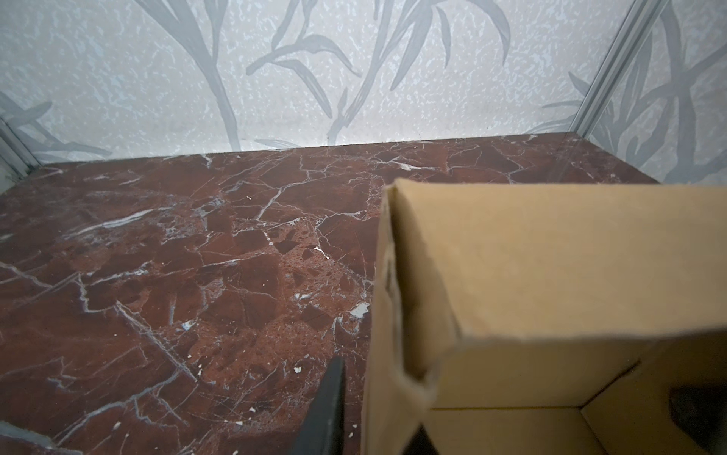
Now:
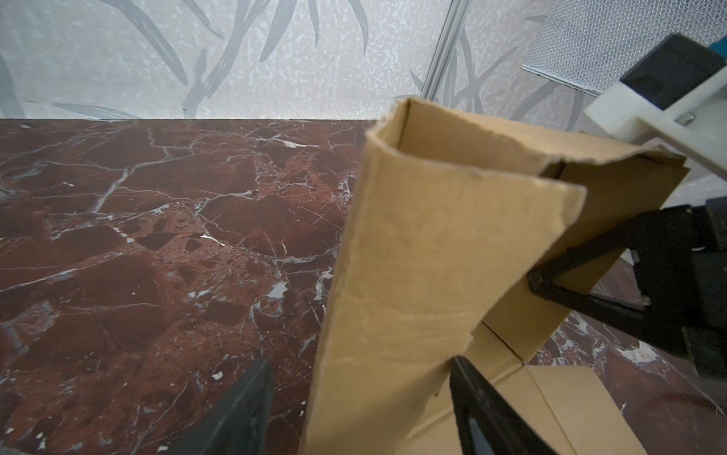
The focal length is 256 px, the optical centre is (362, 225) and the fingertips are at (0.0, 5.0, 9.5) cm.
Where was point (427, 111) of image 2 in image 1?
[403, 203]
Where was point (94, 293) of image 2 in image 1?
[244, 278]
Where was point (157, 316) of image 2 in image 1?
[272, 306]
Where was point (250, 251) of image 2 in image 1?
[346, 268]
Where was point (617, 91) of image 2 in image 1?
out of view
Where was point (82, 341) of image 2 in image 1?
[231, 311]
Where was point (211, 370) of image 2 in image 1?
[294, 363]
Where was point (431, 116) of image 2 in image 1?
[405, 210]
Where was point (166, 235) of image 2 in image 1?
[292, 243]
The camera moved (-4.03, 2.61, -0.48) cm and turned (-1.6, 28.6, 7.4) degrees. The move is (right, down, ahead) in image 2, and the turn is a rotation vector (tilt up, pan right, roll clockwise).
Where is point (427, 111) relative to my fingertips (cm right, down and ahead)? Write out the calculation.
Match in image 1: (403, 203)
Lens distortion: small
Without the rotation = (403, 203) rotated by (1.6, -28.6, -7.4) degrees = (268, 198)
Shift in x = 268 - 427 = -159 px
Pixels from centre = 268 - 362 = -94 px
Depth = (focal length * move right - pixels from centre * move ahead) / shift = (256 * (-4.03) - (-94) * (-0.48)) / (-159) = (-1031.68 - 45.12) / (-159) = -1076.8 / (-159) = 6.8 cm
Right of the camera ≈ 1.7 cm
Down from the camera ≈ -2.8 cm
Offset = (right, down, depth) - fingertips = (1.7, -2.8, 6.8) - (0.0, 5.0, 9.5) = (1.7, -7.8, -2.7) cm
Is that point where the fingertips would close? no
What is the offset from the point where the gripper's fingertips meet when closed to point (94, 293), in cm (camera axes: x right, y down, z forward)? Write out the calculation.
Match in image 1: (244, 278)
Lens distortion: small
Without the rotation = (244, 278) rotated by (1.6, -28.6, -7.4) degrees = (35, 328)
Shift in x = 35 - 94 = -59 px
Pixels from centre = 35 - 362 = -327 px
Depth = (focal length * move right - pixels from centre * move ahead) / shift = (256 * (-4.03) - (-327) * (-0.48)) / (-59) = (-1031.68 - 156.96) / (-59) = -1188.64 / (-59) = 20.1 cm
Right of the camera ≈ -21.1 cm
Down from the camera ≈ 5.0 cm
Offset = (right, down, depth) - fingertips = (-21.1, 5.0, 20.1) - (0.0, 5.0, 9.5) = (-21.1, 0.0, 10.6) cm
Is that point where the fingertips would close? no
